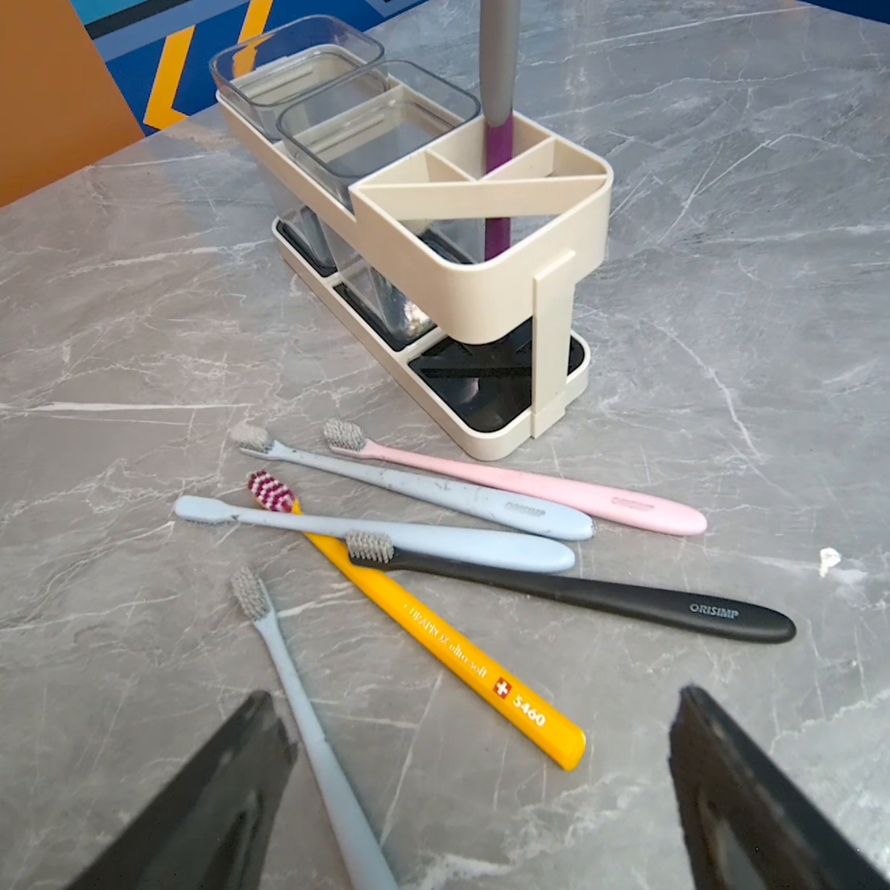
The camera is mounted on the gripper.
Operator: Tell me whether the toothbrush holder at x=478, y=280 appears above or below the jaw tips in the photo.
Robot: Above
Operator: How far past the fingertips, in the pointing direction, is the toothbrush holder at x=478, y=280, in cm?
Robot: About 12.1cm
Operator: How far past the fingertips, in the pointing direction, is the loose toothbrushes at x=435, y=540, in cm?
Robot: About 12.8cm
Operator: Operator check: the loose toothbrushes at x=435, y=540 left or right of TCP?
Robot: Left
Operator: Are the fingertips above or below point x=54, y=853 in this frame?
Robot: Above
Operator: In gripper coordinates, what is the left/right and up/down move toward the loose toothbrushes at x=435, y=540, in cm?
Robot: 2.0cm to the left / 6.8cm down
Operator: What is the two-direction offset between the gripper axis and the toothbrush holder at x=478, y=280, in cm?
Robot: 0.1cm to the left / 4.2cm up
